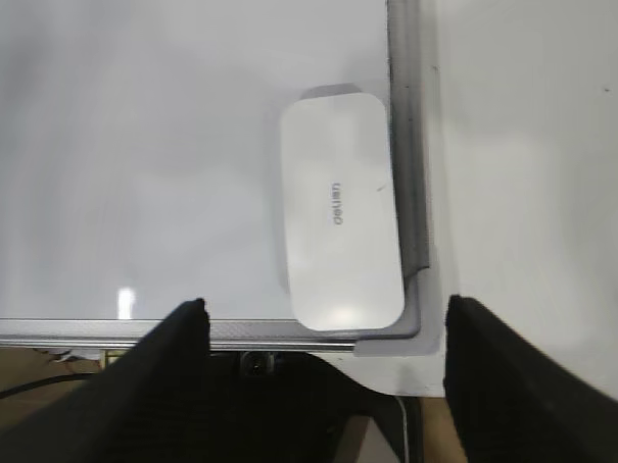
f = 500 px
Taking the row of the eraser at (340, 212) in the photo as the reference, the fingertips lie below it.
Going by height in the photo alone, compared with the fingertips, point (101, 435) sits lower.
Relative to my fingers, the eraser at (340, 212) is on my right.
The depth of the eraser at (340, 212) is 28cm.
